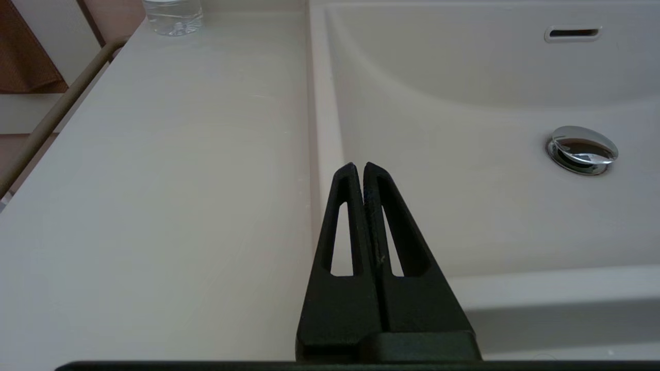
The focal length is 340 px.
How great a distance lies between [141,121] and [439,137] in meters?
0.317

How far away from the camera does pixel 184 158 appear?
286 mm

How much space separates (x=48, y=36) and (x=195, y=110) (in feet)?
1.126

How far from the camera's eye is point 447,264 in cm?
29.1

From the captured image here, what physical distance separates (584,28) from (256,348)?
1.543 feet

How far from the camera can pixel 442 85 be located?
16.20 inches

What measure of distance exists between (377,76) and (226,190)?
0.235 m

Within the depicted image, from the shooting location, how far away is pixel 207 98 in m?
0.343

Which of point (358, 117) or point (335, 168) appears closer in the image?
point (335, 168)

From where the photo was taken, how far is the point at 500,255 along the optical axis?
0.298 meters

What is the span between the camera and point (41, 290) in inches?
8.33

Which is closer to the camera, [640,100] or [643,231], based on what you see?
[643,231]

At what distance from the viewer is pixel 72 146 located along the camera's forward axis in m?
0.297

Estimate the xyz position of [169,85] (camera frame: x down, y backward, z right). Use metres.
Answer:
(-0.113, -0.359, -0.173)

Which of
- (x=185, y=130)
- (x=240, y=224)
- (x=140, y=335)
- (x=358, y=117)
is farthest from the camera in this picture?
(x=358, y=117)

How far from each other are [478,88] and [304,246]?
1.043ft

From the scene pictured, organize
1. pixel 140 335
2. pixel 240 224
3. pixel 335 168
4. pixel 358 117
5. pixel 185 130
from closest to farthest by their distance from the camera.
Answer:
pixel 335 168 → pixel 140 335 → pixel 240 224 → pixel 185 130 → pixel 358 117

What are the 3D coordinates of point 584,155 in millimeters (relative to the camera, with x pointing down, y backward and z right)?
(-38, -366, 280)

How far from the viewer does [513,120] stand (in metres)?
0.423

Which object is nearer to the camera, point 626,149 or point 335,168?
point 335,168

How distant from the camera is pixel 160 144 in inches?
11.73

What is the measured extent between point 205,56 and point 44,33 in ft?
0.927

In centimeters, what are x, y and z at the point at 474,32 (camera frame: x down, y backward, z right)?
(-18.0, -38.1, 16.5)
